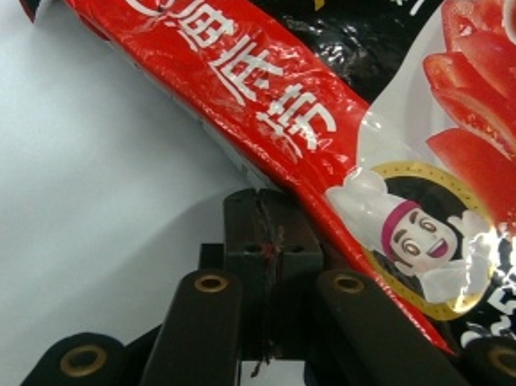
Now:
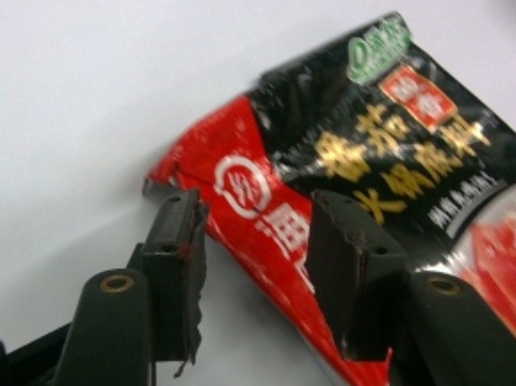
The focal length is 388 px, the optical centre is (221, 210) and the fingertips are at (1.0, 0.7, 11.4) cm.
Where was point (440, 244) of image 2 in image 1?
[399, 24]
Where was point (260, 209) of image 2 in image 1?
[166, 6]
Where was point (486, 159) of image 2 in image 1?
out of view
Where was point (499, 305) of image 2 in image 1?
[476, 92]
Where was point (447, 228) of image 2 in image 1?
[408, 5]
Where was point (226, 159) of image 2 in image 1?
out of view
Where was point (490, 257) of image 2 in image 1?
[465, 34]
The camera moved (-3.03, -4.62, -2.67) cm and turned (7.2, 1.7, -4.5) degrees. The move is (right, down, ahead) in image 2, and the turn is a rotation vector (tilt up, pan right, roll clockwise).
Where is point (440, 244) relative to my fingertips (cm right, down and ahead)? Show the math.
Match in image 1: (399, 24)
Lens distortion: small
Without the rotation = (399, 24) rotated by (-7.2, -1.7, 4.5) degrees = (389, 96)
Shift in y = 96 − 244 = -148 px
Pixels from centre = 96 − 210 = -114 px
Depth = (focal length × move down − pixels from centre × move ahead) / shift = (388 × (-4.62) − (-114) × (-2.67)) / (-148) = (-1792.56 − 304.38) / (-148) = -2096.94 / (-148) = 14.2 cm
Right of the camera = (x − centre x) × depth / focal length = (440 − 221) × 14.2 / 388 = 8.0 cm
Down from the camera = (y − centre y) × depth / focal length = (244 − 210) × 14.2 / 388 = 1.2 cm
Offset = (right, down, depth) − fingertips = (8.0, 1.2, 14.2) − (1.0, 0.7, 11.4) = (7.0, 0.5, 2.8) cm
Would closing now pinch that exact spot? no
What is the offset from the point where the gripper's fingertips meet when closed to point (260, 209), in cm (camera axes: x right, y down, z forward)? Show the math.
Match in image 1: (166, 6)
Lens distortion: small
Without the rotation = (166, 6) rotated by (-7.2, -1.7, 4.5) degrees = (171, 60)
Shift in y = 60 − 209 = -149 px
Pixels from centre = 60 − 210 = -150 px
Depth = (focal length × move down − pixels from centre × move ahead) / shift = (388 × (-4.62) − (-150) × (-2.67)) / (-149) = (-1792.56 − 400.5) / (-149) = -2193.06 / (-149) = 14.7 cm
Right of the camera = (x − centre x) × depth / focal length = (260 − 221) × 14.7 / 388 = 1.5 cm
Down from the camera = (y − centre y) × depth / focal length = (209 − 210) × 14.7 / 388 = 0.0 cm
Offset = (right, down, depth) − fingertips = (1.5, 0.0, 14.7) − (1.0, 0.7, 11.4) = (0.5, -0.7, 3.3) cm
Would closing now pinch that exact spot? no
